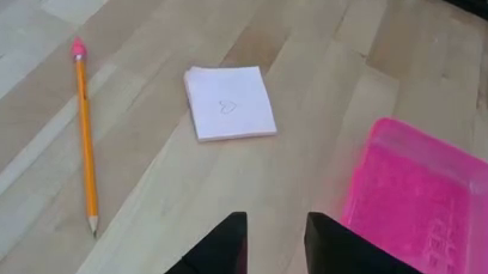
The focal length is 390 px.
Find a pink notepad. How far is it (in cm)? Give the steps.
Location: (230, 103)
Endpoints: (190, 105), (268, 97)
Size in the image = sqrt((268 - 190)^2 + (105 - 97)^2) = 78 px
Physical size ≈ 7.7 cm
Depth = focal length * physical size / size in the image = 390 * 7.7 / 78 = 38.5 cm
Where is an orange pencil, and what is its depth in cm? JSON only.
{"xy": [78, 48], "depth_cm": 37.0}
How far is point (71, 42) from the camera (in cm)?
37.7
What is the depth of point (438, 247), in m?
0.346
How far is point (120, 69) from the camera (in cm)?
37.3
